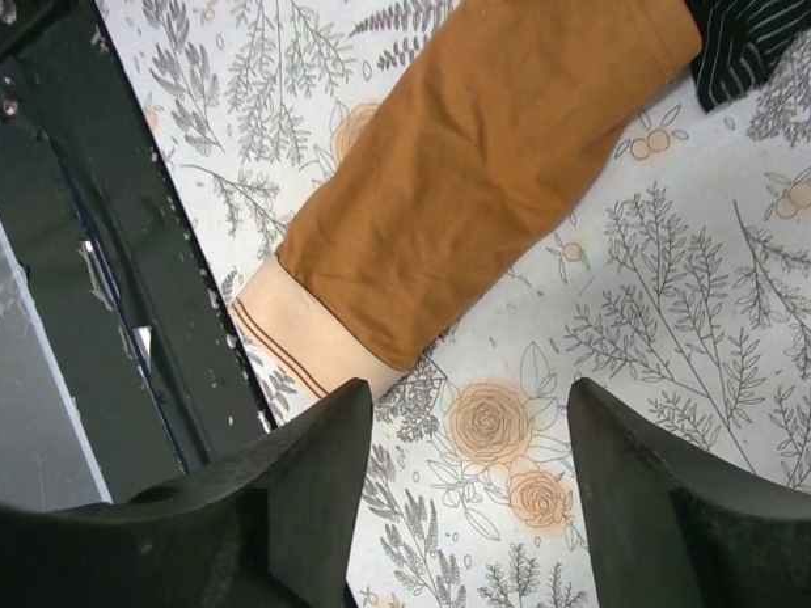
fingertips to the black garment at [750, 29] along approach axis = 0.14m
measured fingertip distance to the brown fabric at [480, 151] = 0.13m
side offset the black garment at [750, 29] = 0.10m to the right
